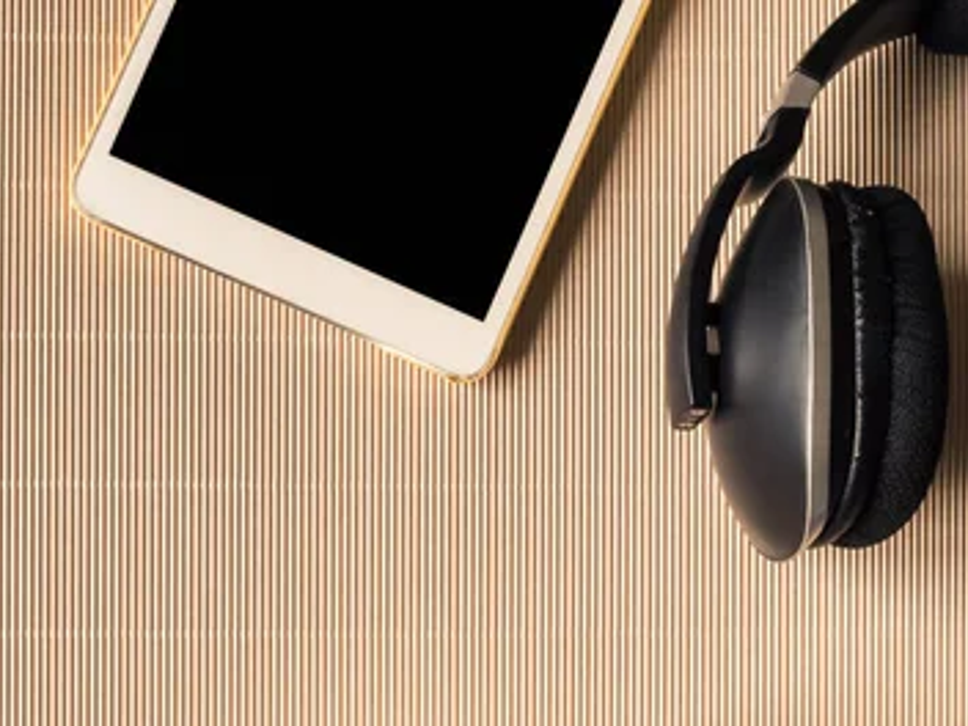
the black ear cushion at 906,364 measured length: 0.092 m.
